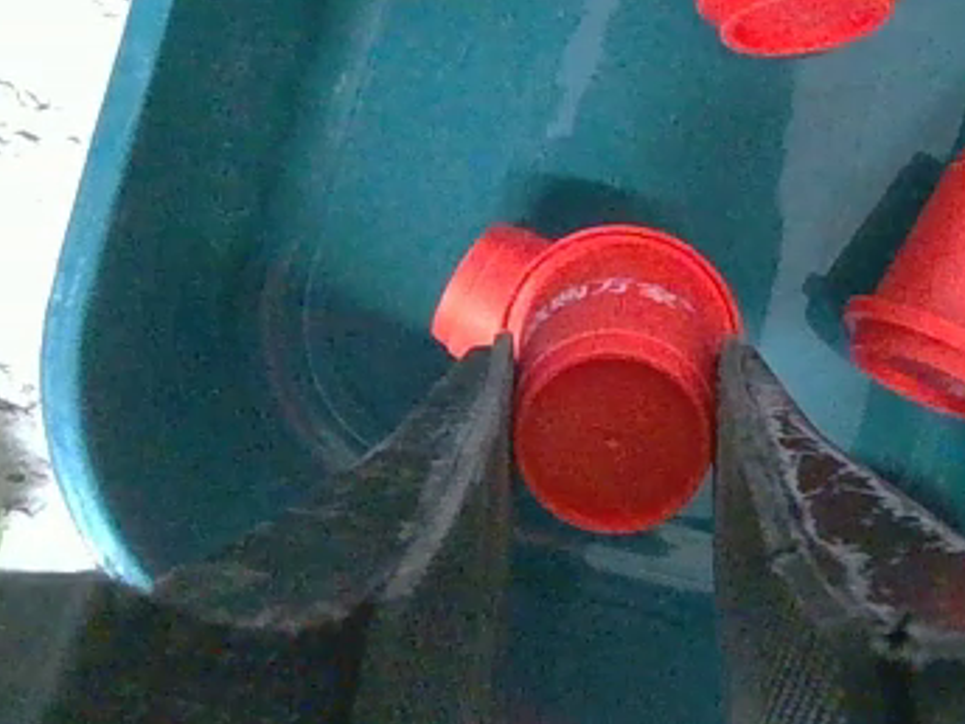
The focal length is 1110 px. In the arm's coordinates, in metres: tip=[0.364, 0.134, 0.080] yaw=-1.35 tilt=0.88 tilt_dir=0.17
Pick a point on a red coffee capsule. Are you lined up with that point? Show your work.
Red coffee capsule: at (612, 422)
Going straight down, the gripper lands at: (589, 378)
Offset right in the image ≈ 0.002 m
Offset up in the image ≈ -0.003 m
Image right, in the arm's axes = (cos(yaw), sin(yaw)) = (cos(-1.35), sin(-1.35)) = (0.219, -0.976)
Image up, in the arm's axes = (-sin(yaw), cos(yaw)) = (0.976, 0.219)
Move = offset right × image right + offset up × image up = 0.002 × (0.219, -0.976) + (-0.003) × (0.976, 0.219) = (-0.002, -0.003) m
Target = tip + move = (0.364, 0.134) + (-0.002, -0.003) = (0.362, 0.131) m
Length of the move = √((-0.002)² + (-0.003)²) = 0.004 m
Lined up (within 0.02 m)? 0.004 < 0.02, so yes
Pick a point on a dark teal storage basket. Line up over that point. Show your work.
Dark teal storage basket: at (206, 99)
Going straight down, the gripper lands at: (589, 378)
Offset right in the image ≈ -0.057 m
Offset up in the image ≈ 0.040 m
Image right, in the arm's axes = (cos(yaw), sin(yaw)) = (cos(-1.35), sin(-1.35)) = (0.219, -0.976)
Image up, in the arm's axes = (-sin(yaw), cos(yaw)) = (0.976, 0.219)
Move = offset right × image right + offset up × image up = -0.057 × (0.219, -0.976) + 0.040 × (0.976, 0.219) = (0.027, 0.064) m
Target = tip + move = (0.364, 0.134) + (0.027, 0.064) = (0.391, 0.198) m
Length of the move = √(0.027² + 0.064²) = 0.069 m
Lined up already (within 0.02 m)? 0.069 ≥ 0.02, so no
